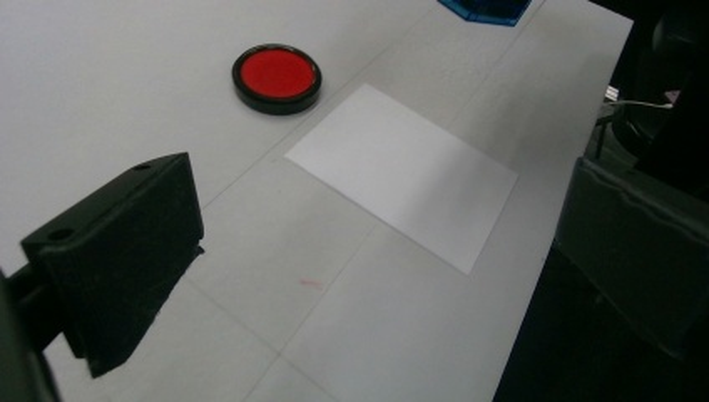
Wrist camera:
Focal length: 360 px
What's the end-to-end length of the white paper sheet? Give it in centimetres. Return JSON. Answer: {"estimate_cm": 14.7}
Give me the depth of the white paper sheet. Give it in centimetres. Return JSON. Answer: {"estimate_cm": 26.6}
